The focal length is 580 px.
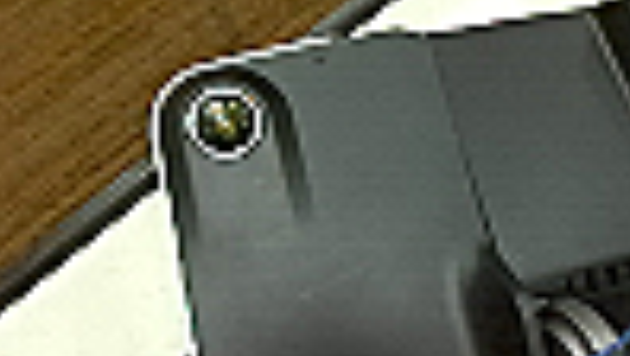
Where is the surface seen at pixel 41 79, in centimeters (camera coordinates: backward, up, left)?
(-72.8, 11.4, 31.2)

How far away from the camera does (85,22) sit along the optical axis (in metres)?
0.74

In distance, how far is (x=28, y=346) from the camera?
65.4 centimetres

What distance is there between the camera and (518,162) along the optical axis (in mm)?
462

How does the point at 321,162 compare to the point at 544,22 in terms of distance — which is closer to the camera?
the point at 321,162

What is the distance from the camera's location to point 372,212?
1.387 feet

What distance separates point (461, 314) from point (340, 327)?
8.5 centimetres

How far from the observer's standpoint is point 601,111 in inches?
19.08

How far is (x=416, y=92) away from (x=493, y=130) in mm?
78

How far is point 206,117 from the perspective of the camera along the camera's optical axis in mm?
431

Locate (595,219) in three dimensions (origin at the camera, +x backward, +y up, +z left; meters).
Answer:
(-0.449, -0.034, -0.231)

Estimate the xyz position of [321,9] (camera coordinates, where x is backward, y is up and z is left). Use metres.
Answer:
(-0.749, 0.215, -0.010)

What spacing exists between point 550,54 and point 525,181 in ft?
0.43

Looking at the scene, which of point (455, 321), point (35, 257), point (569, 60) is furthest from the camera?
point (35, 257)

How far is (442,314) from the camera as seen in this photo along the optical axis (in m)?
0.39

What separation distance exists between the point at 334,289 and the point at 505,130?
200 mm

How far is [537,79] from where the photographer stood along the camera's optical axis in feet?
1.61

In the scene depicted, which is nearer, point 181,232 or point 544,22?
point 181,232

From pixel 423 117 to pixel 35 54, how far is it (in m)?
0.51

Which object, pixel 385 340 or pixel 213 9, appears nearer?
pixel 385 340

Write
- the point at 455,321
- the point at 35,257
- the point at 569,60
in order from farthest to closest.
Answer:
1. the point at 35,257
2. the point at 569,60
3. the point at 455,321

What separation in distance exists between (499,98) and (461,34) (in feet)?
0.22

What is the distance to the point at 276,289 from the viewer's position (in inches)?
16.08
